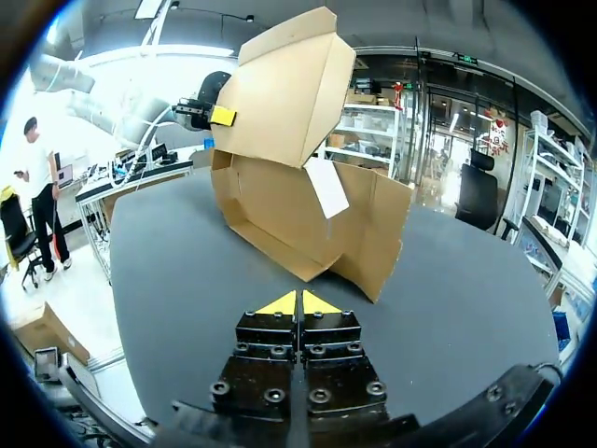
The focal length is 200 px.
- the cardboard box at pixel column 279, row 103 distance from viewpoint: 165 mm
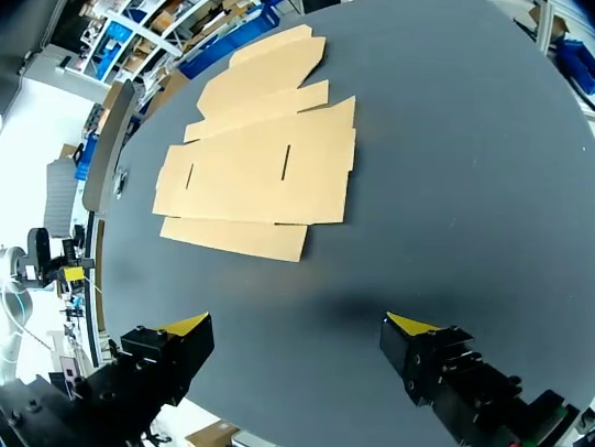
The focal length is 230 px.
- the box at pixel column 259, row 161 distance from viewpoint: 278 mm
